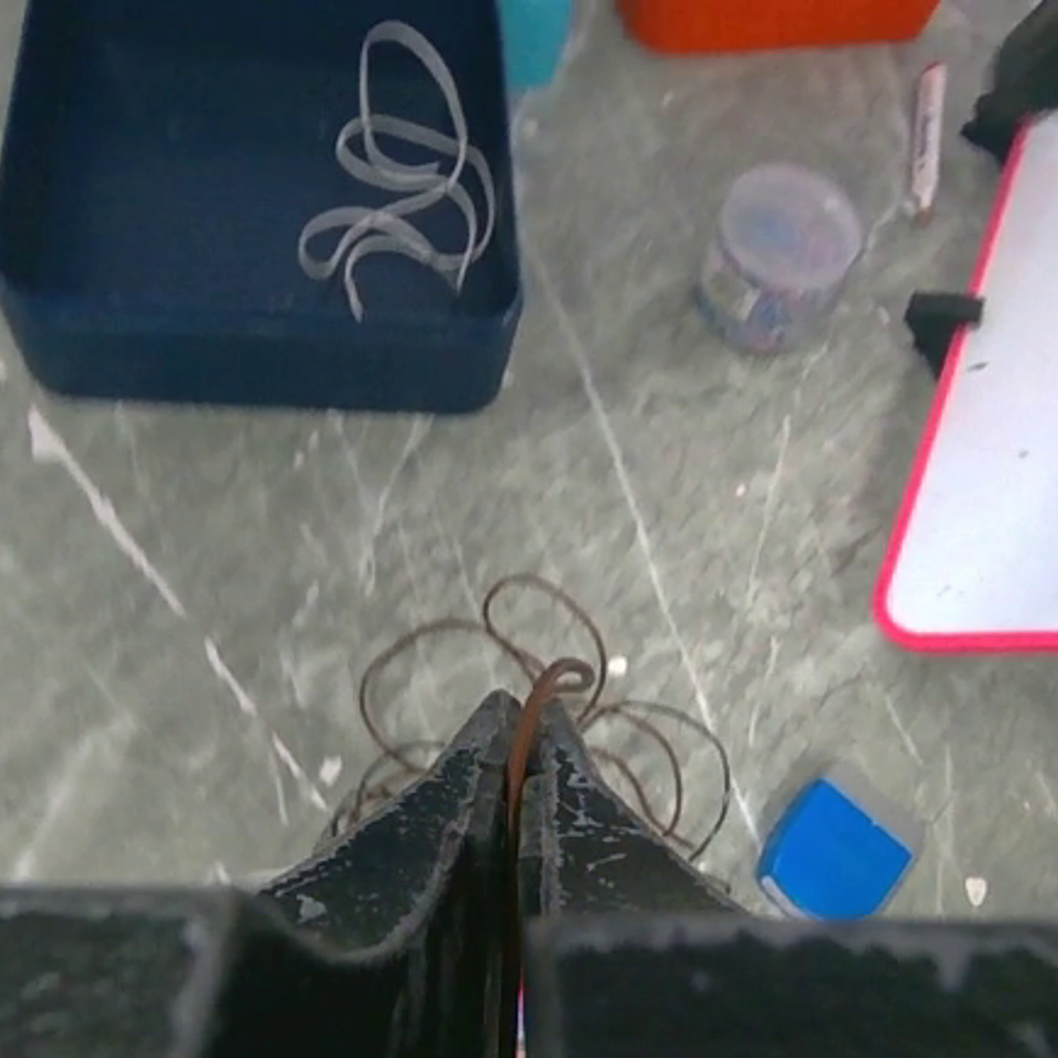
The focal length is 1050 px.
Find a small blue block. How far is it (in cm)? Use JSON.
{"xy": [833, 864], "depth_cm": 36.5}
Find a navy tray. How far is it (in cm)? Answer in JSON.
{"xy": [181, 108], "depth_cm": 45.4}
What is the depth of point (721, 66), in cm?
53.9
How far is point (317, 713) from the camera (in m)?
0.368
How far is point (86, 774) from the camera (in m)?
0.345
